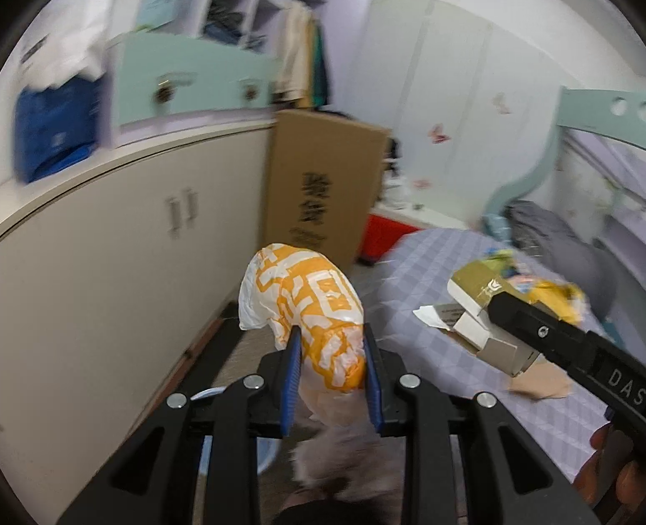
Distance from the spot at x=157, y=394 to the crumpled orange-and-white plastic bag at pixel x=310, y=306?
~89.2 centimetres
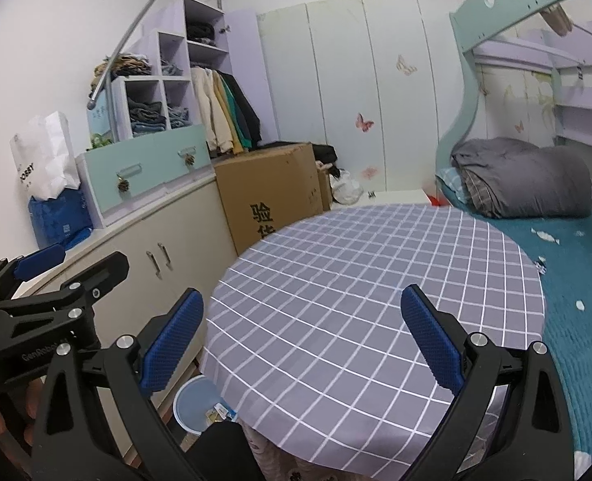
Distance from the grey checked tablecloth at pixel x=365, y=292 to the spot at x=297, y=4?
~192.6 centimetres
